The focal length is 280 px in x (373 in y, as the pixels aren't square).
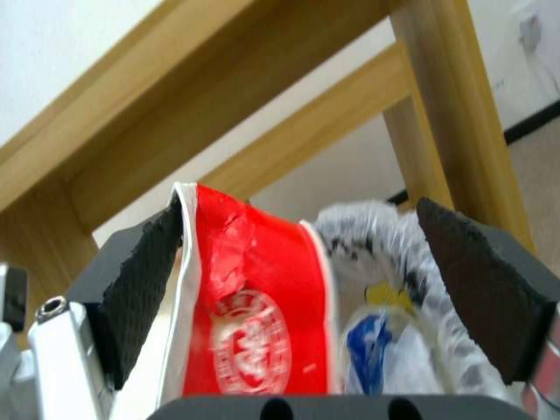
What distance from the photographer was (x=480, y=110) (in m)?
0.593

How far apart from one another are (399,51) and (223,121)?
616mm

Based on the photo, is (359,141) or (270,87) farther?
(359,141)

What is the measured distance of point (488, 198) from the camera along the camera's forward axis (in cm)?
69.3

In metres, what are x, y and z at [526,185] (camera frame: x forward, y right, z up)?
(0.873, 0.767, 0.051)

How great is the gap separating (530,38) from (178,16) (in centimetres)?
137.1

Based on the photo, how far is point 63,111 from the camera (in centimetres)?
67.8

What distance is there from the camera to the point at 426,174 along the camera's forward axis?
2.391 feet

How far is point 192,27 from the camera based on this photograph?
2.001ft

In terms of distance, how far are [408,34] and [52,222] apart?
1.297 meters

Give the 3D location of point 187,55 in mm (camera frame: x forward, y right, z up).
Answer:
(653, -214, 264)

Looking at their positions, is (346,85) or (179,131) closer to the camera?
(346,85)

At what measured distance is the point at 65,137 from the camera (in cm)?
69.6

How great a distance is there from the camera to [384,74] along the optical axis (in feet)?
2.101

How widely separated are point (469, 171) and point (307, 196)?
736 mm

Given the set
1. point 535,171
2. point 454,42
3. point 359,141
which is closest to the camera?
point 454,42

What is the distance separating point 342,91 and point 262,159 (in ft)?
0.737

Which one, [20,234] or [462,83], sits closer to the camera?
[462,83]

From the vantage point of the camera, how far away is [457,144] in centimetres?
74.2

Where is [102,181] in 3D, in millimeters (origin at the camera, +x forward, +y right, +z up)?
(1087, -683, 76)

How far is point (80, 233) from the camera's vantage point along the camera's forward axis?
1.141 m

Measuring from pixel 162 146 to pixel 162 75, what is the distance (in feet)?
1.367

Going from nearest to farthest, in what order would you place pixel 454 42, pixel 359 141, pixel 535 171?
pixel 454 42
pixel 535 171
pixel 359 141
